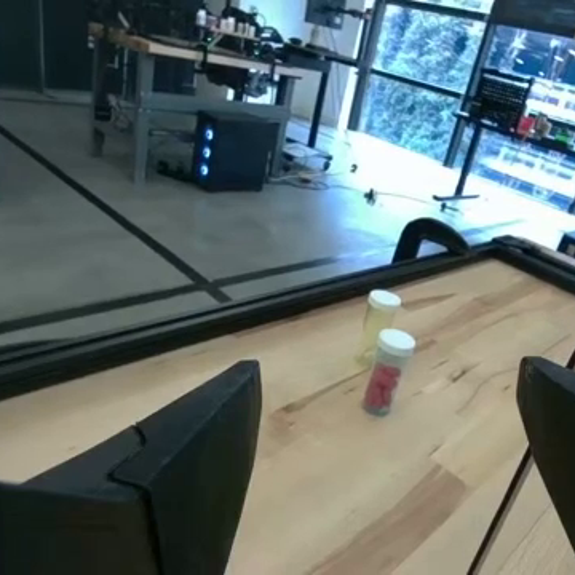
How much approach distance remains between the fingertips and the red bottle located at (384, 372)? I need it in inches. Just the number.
9.3

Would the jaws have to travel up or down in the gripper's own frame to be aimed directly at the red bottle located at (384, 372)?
down

